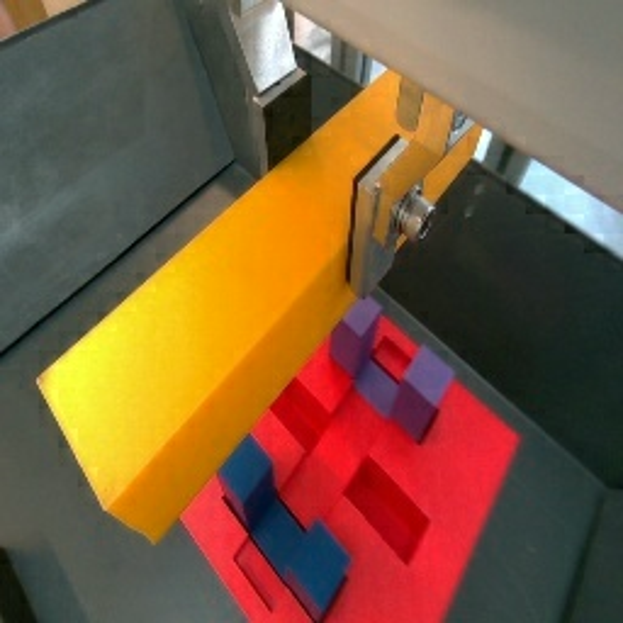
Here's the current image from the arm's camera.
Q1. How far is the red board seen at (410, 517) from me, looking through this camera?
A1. around 32.3cm

